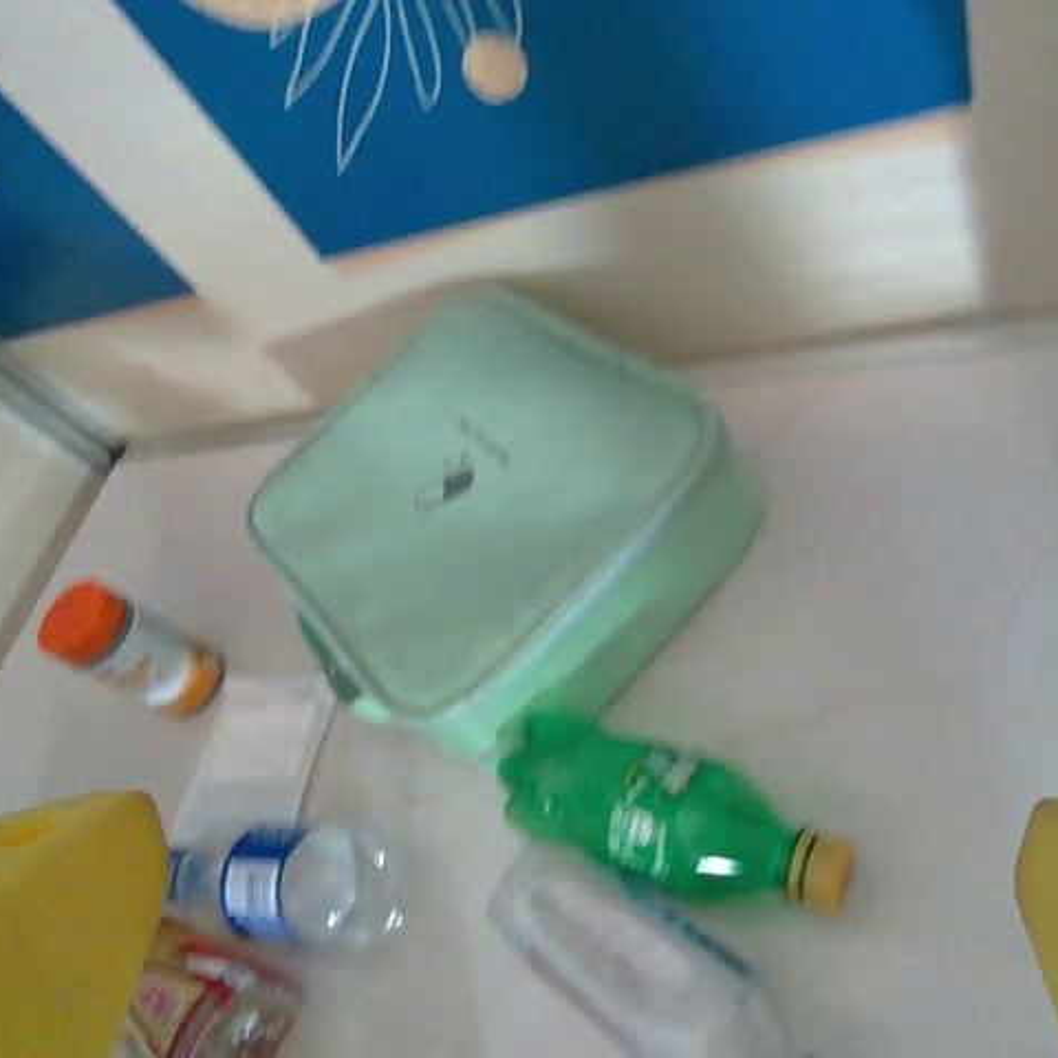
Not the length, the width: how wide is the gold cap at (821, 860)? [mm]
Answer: 23 millimetres
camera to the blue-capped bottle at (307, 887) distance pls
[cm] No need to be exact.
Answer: 42 centimetres
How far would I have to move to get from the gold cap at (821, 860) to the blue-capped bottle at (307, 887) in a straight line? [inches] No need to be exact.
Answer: 10 inches
